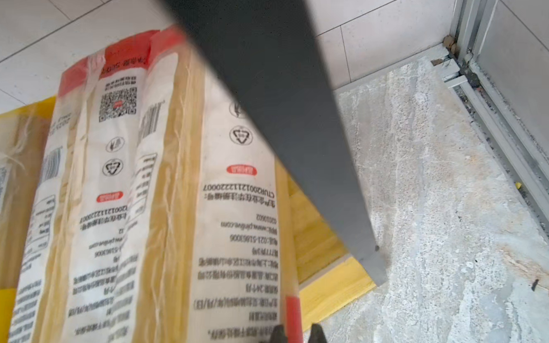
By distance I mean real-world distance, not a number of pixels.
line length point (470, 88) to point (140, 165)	376 mm
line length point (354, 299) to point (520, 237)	167 mm
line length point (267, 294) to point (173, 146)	75 mm
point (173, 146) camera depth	134 mm
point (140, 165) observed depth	138 mm
